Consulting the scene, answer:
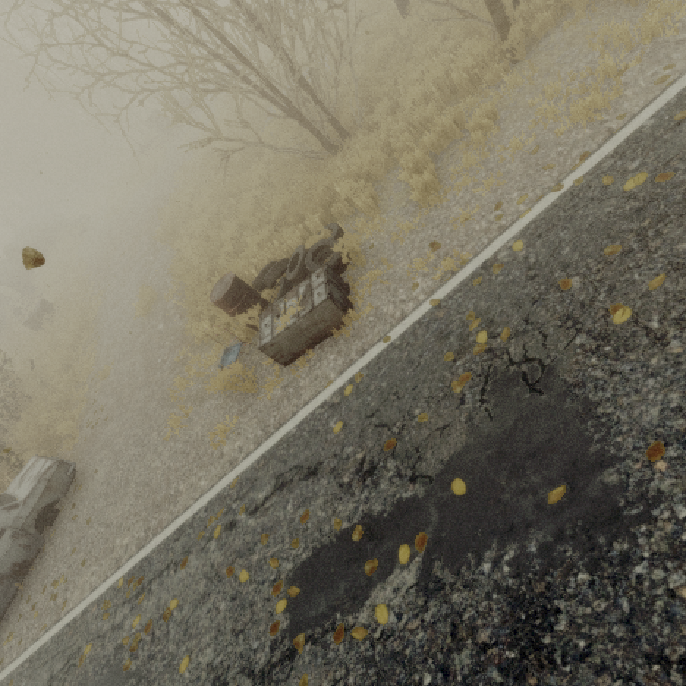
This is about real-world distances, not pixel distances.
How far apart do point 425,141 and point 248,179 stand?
233 inches

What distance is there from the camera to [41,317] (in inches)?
783

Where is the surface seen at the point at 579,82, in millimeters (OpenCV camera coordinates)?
(2978, -3237, 5849)

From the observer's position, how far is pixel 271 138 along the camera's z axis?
44.2 feet

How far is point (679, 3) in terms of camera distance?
5.29 meters

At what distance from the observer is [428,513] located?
12.2ft

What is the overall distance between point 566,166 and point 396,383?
3.07 metres

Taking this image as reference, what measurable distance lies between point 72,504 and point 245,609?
20.8ft

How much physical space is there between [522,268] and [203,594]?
4.83m

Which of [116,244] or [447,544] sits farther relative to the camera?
[116,244]

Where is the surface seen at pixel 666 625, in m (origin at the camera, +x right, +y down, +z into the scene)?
(1.78, 1.56, 2.33)

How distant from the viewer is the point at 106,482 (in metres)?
8.84

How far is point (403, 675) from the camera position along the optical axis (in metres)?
3.15

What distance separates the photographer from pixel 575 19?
21.7 ft

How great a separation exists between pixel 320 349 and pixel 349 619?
11.8ft

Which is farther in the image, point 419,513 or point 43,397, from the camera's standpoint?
point 43,397

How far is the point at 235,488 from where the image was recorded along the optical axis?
19.1 ft

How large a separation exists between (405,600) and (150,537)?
4.68 meters

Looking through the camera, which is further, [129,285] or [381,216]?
[129,285]

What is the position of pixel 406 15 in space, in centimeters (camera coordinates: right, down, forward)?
(142, -696, 1046)

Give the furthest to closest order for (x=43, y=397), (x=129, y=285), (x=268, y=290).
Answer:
1. (x=129, y=285)
2. (x=43, y=397)
3. (x=268, y=290)

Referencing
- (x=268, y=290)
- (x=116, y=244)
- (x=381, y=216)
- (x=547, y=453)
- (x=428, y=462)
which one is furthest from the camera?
(x=116, y=244)
